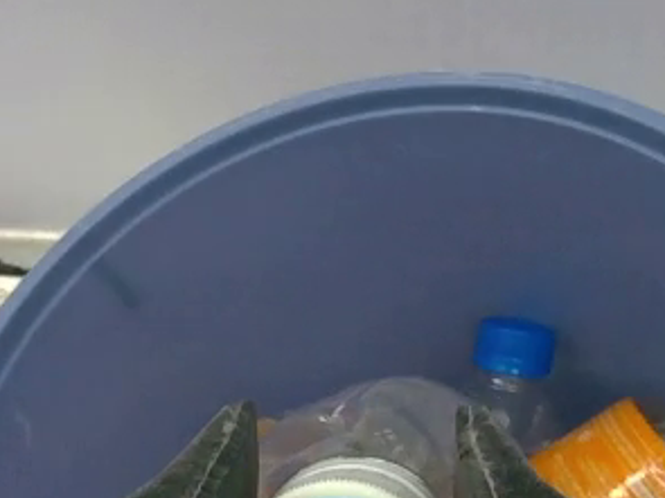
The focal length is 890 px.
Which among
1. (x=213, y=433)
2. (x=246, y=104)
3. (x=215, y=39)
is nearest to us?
(x=213, y=433)

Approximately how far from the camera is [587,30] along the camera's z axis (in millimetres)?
411

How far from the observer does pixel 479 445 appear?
119 millimetres

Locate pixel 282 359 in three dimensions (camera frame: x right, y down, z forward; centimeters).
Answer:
(-1.8, 4.0, 32.1)

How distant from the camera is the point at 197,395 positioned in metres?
0.306

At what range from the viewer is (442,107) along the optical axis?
0.265 meters

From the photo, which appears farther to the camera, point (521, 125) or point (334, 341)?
point (334, 341)

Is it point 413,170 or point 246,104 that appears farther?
point 246,104

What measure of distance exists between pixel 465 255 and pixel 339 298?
0.161 feet

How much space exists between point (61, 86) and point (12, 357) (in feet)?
1.069

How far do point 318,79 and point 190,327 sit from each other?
0.737 ft

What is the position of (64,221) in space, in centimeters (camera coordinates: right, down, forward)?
(-19.8, -1.9, 67.4)

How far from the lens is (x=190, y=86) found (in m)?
0.515

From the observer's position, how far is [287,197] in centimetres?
28.8

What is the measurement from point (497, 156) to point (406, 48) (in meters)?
0.198

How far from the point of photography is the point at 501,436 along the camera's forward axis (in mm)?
125

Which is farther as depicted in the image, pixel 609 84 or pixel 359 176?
pixel 609 84

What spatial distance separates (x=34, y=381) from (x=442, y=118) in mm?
141

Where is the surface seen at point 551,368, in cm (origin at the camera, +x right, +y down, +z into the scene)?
(7.5, 4.1, 29.8)

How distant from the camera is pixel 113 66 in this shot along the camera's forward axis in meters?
0.518

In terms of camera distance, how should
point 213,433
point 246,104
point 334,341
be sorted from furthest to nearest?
point 246,104 → point 334,341 → point 213,433

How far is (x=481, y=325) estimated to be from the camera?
30.5 centimetres

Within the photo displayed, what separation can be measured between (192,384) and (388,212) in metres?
0.089
